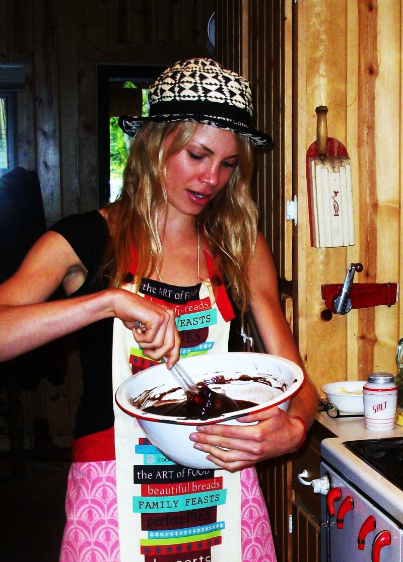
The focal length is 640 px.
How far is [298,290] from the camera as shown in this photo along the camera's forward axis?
187 cm

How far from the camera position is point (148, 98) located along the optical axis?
149 centimetres

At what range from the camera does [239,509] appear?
135 cm

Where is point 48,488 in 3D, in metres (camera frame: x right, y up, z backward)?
(-0.86, -1.16, -3.56)

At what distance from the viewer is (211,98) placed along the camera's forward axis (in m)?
1.34

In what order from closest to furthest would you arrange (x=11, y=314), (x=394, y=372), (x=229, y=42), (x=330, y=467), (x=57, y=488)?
1. (x=11, y=314)
2. (x=330, y=467)
3. (x=394, y=372)
4. (x=229, y=42)
5. (x=57, y=488)

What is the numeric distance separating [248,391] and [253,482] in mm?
207

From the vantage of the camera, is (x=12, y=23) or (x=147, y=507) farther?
(x=12, y=23)

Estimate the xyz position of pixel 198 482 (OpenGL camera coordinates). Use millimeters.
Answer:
(-7, -421, -1330)

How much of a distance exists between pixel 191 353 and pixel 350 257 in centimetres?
72

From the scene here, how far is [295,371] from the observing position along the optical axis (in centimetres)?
119

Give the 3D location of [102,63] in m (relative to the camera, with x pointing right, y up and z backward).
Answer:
(-0.62, 1.35, -3.95)

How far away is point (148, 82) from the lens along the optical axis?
407cm

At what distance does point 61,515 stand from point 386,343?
210 centimetres

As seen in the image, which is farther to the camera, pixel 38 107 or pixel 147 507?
pixel 38 107

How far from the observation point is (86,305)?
115 cm

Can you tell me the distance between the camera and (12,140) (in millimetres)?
3928

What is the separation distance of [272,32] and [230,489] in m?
1.39

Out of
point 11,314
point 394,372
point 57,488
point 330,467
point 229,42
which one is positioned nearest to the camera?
point 11,314

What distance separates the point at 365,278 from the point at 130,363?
34.4 inches

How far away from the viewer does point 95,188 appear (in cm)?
396

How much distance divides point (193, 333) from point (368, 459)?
0.46 meters

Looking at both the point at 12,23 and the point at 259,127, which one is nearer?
the point at 259,127
